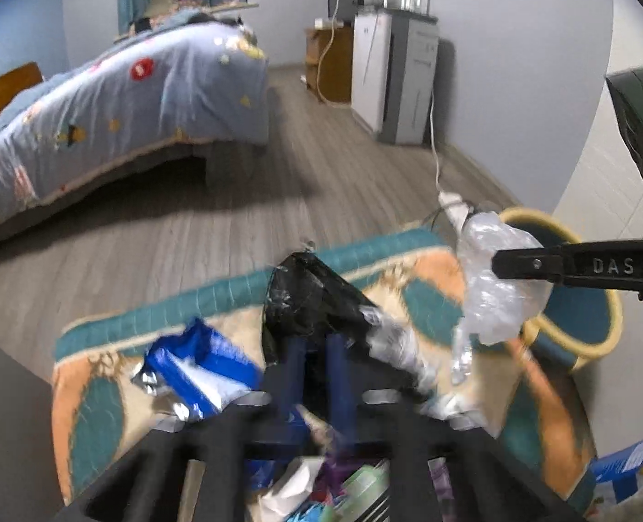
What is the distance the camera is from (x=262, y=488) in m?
0.15

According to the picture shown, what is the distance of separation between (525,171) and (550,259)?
0.81 m

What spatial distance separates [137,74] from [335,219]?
0.72 meters

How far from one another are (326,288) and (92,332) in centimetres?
28.1

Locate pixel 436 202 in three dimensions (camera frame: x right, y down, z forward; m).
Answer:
(0.364, -0.188, 0.826)

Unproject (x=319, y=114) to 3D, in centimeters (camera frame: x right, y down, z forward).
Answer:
(-1.1, -78.9, 137.6)

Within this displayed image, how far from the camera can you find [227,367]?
211 mm

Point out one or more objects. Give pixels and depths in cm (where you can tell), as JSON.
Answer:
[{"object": "mat", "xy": [89, 411]}, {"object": "black bag", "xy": [313, 292], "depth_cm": 15.1}]

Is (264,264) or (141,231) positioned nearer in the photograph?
(264,264)

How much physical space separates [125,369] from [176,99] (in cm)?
68.0

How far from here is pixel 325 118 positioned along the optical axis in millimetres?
1335

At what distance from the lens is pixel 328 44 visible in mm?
1245

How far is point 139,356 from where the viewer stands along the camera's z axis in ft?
0.74

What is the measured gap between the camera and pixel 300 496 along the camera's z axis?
5.26 inches

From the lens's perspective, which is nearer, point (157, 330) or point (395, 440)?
point (395, 440)

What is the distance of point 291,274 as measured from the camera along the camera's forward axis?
0.522 feet

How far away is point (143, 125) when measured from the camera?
24.04 inches

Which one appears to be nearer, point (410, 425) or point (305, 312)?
point (410, 425)
